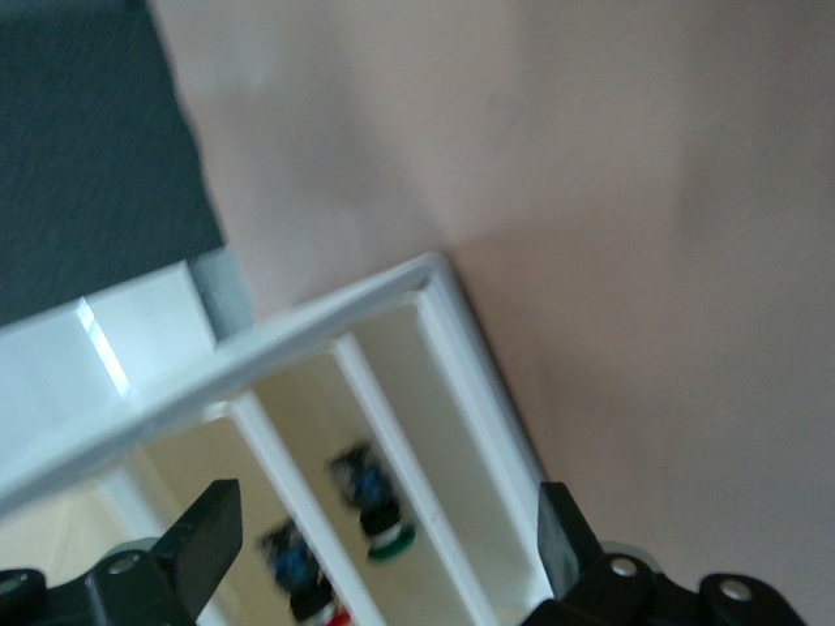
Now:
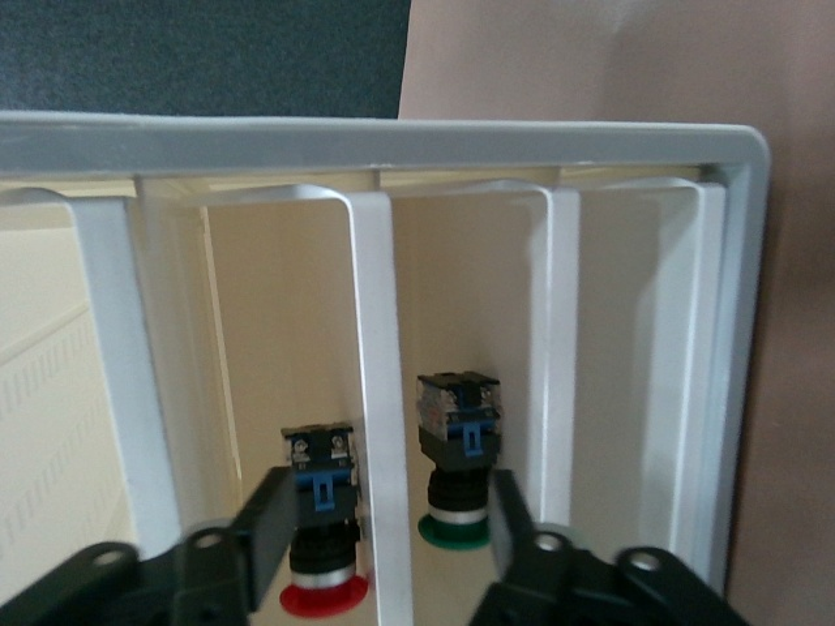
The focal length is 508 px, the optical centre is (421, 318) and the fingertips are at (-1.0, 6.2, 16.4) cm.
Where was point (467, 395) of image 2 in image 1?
[357, 459]
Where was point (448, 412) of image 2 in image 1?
[349, 476]
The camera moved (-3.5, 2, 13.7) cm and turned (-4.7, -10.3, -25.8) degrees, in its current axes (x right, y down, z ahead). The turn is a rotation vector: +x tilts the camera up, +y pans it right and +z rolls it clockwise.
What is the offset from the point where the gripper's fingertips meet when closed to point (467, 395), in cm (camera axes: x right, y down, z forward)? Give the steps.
Same point in image 1: (357, 459)
Lens distortion: small
Corrected for the turn = (357, 459) rotated by (4.7, 10.3, 25.8) degrees = (402, 394)
Parallax in x = 402 − 467 = -65 px
Pixels from centre = 402 − 421 = -19 px
Depth = (focal length × move right − pixels from centre × move ahead) ÷ parallax = (508 × (-3.5) − (-19) × 13.7) ÷ (-65) = (-1778 − (-260.3)) ÷ (-65) = -1517.7 ÷ (-65) = 23.3 cm
Right of the camera = (x − centre x) × depth ÷ focal length = (467 − 421) × 23.3 ÷ 508 = 2.1 cm
Down from the camera = (y − centre y) × depth ÷ focal length = (395 − 318) × 23.3 ÷ 508 = 3.5 cm
Offset = (right, down, depth) − fingertips = (2.1, 3.5, 23.3) − (-1.0, 6.2, 16.4) = (3.1, -2.7, 6.9) cm
Is that point where the fingertips would close? no
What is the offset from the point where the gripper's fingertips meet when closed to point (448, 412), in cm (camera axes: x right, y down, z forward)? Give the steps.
Same point in image 1: (349, 476)
Lens distortion: small
Corrected for the turn = (349, 476) rotated by (4.7, 10.3, 25.8) degrees = (388, 405)
Parallax in x = 388 − 448 = -60 px
Pixels from centre = 388 − 421 = -33 px
Depth = (focal length × move right − pixels from centre × move ahead) ÷ parallax = (508 × (-3.5) − (-33) × 13.7) ÷ (-60) = (-1778 − (-452.1)) ÷ (-60) = -1325.9 ÷ (-60) = 22.1 cm
Right of the camera = (x − centre x) × depth ÷ focal length = (448 − 421) × 22.1 ÷ 508 = 1.2 cm
Down from the camera = (y − centre y) × depth ÷ focal length = (412 − 318) × 22.1 ÷ 508 = 4.1 cm
Offset = (right, down, depth) − fingertips = (1.2, 4.1, 22.1) − (-1.0, 6.2, 16.4) = (2.2, -2.1, 5.7) cm
Is that point where the fingertips would close? no
